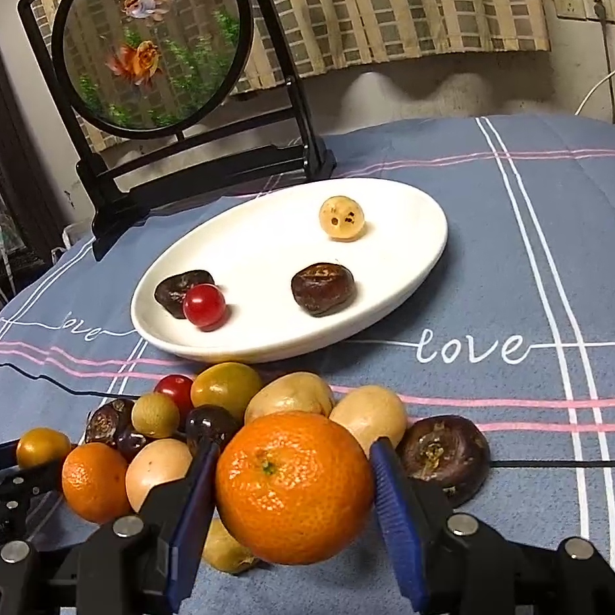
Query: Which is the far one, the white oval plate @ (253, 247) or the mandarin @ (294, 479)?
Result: The white oval plate
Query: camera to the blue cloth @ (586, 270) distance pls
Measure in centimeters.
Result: Approximately 21.6 cm
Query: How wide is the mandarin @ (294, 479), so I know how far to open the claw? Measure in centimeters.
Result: Approximately 4.3 cm
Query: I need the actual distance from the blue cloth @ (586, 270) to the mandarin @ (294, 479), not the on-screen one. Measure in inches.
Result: Approximately 9.5 in
